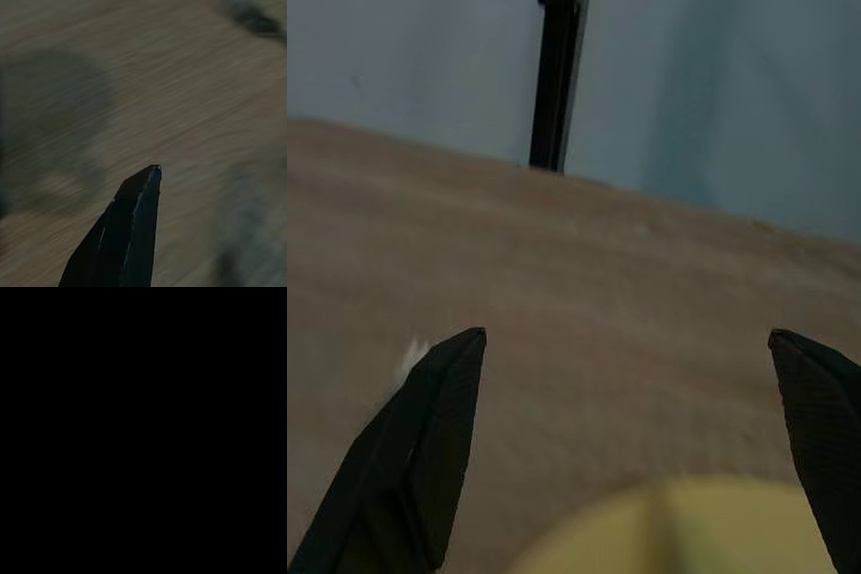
Between the point at x=149, y=5 and the point at x=213, y=7, what's the distance? Use cm. Return JSON. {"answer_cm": 4.5}
What's the distance from my viewpoint to the point at x=149, y=5? Use cm. Return JSON. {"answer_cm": 27.0}
Which one is more in the foreground, the point at x=100, y=79 or the point at x=213, y=7? Return JSON. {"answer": "point at x=100, y=79"}
Depth estimate for the point at x=177, y=98, please. Use cm. Return JSON. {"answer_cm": 21.1}
Please report the distance between the lens and the point at x=92, y=76. Use cm. Return JSON. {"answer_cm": 22.7}
